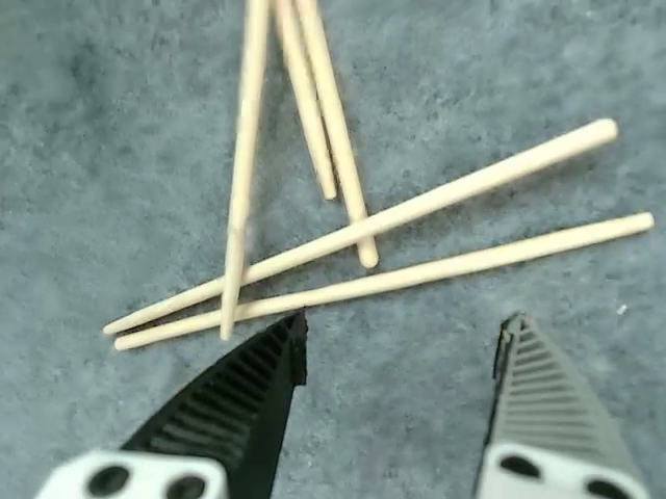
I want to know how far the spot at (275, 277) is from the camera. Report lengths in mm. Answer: about 162 millimeters
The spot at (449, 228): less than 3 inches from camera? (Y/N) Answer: N
